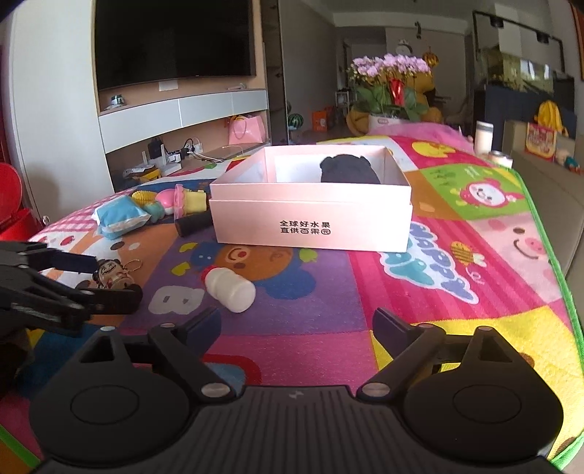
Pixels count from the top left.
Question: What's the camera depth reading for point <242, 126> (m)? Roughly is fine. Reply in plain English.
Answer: Somewhere near 2.2 m.

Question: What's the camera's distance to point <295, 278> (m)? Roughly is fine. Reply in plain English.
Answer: 0.2 m.

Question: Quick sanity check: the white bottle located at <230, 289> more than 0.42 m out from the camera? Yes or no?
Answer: No.

